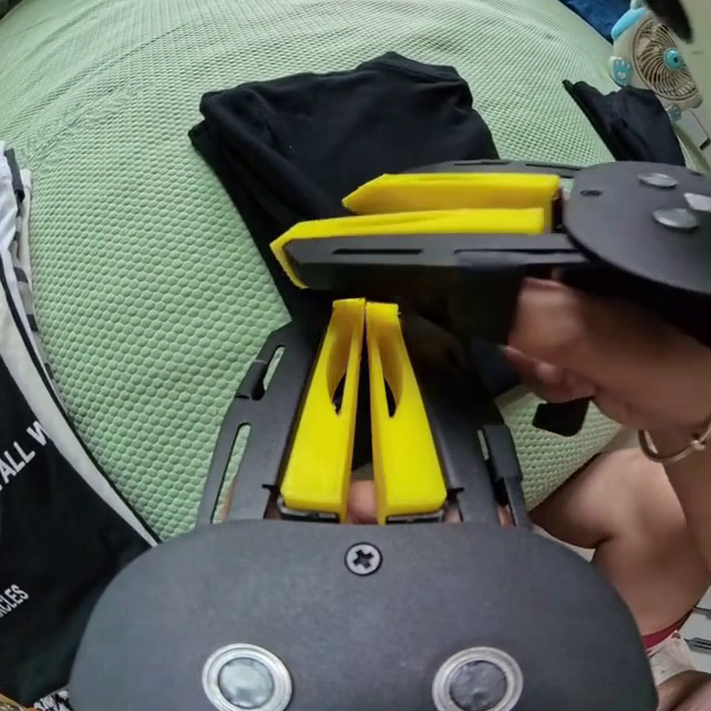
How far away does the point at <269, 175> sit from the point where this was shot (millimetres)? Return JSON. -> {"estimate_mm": 216}
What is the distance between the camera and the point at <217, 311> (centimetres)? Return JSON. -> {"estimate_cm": 22.2}
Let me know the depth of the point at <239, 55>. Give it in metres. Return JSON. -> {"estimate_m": 0.243}
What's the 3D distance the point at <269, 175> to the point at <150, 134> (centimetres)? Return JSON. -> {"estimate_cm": 15.1}
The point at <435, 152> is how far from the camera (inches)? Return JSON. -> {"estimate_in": 10.4}
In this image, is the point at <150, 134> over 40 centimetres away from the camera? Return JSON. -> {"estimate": false}
